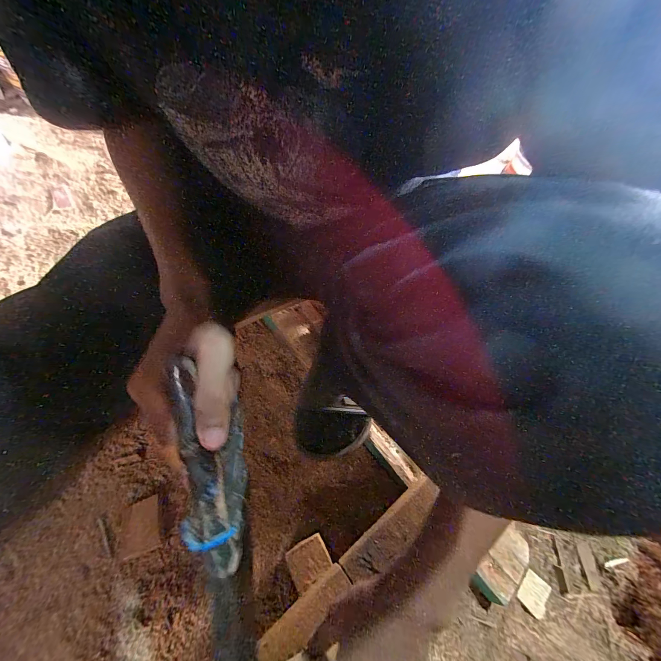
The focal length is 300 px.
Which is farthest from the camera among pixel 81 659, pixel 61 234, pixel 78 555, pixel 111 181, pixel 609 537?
pixel 111 181

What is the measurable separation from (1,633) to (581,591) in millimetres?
701

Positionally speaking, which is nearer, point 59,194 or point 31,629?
point 31,629

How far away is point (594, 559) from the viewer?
0.418 meters

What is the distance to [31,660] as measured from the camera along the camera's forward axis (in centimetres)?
32.4

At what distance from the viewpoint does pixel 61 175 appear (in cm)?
76.4

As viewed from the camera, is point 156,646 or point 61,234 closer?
point 156,646

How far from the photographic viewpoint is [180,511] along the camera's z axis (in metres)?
0.409

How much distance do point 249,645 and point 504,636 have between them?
0.996 feet

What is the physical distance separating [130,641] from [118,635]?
1.8cm

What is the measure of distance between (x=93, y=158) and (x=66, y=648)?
3.375ft

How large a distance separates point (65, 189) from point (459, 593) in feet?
3.724

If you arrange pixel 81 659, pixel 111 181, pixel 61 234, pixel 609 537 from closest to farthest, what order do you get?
pixel 81 659 < pixel 609 537 < pixel 61 234 < pixel 111 181

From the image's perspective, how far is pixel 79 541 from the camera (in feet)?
1.251

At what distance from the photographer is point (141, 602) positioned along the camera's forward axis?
1.160 ft

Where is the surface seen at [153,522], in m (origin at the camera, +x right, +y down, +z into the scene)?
(-0.238, 0.258, 0.401)

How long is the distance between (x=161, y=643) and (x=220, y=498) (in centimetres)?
30.4

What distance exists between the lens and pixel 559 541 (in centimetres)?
42.3

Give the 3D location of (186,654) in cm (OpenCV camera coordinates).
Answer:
(-16.1, 36.1, 33.3)

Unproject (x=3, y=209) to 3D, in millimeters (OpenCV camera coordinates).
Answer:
(-745, -276, 681)

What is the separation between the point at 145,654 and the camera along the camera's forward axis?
32.4 centimetres

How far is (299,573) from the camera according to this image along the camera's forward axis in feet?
1.165

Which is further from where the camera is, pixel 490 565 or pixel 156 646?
pixel 490 565
